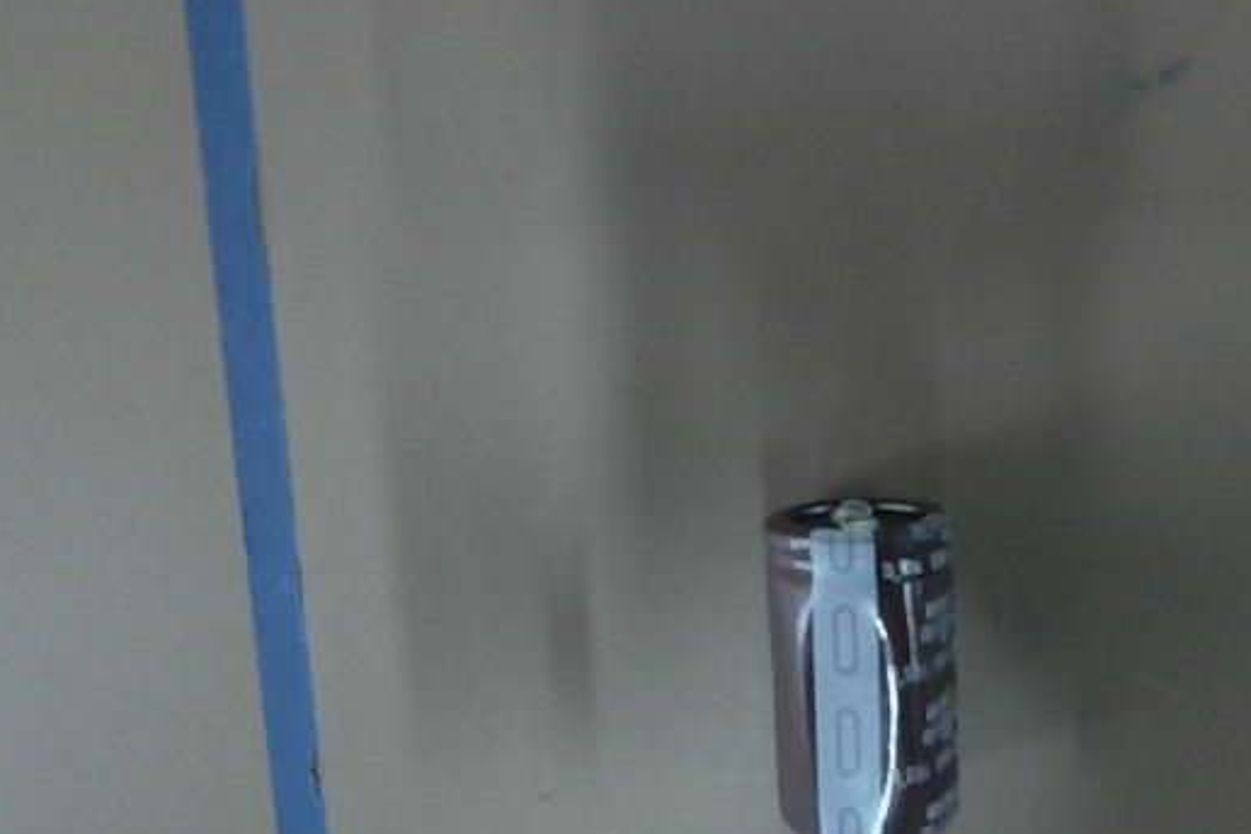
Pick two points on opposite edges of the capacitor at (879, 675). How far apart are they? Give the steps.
Physical size ≈ 2.8 cm
Edges: (773, 678), (953, 673)
Apparent size = sqrt((953 - 773)^2 + (678 - 673)^2) = 180 px
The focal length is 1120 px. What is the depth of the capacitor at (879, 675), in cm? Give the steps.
Depth = focal length * physical size / apparent size = 1120 * 2.8 / 180 = 17.4 cm
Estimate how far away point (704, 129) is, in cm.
18.3
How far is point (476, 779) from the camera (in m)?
0.207
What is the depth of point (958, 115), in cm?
18.0
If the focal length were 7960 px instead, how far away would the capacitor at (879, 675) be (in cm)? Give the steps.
Depth = focal length * physical size / apparent size = 7960 * 2.8 / 180 = 123.8 cm
